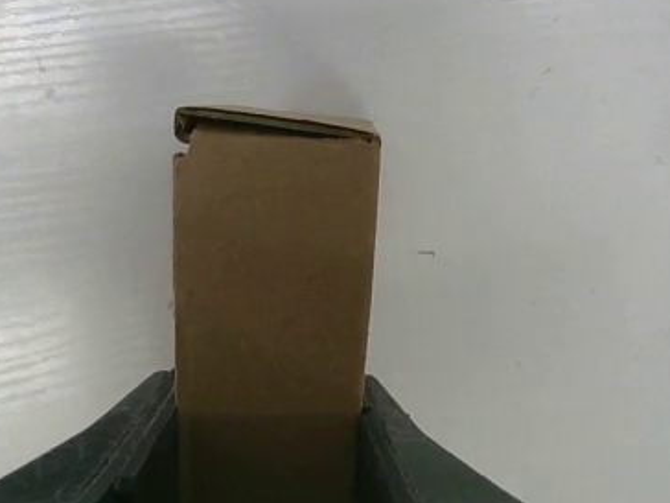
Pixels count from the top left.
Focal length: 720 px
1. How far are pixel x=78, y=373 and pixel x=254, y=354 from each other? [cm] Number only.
15.0
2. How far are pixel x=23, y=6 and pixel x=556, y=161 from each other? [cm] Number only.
18.3
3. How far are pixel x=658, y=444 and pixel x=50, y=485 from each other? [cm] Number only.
28.8
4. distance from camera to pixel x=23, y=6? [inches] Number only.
8.3
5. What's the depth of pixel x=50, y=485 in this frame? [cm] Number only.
8.4
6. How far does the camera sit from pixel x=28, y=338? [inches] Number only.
9.2
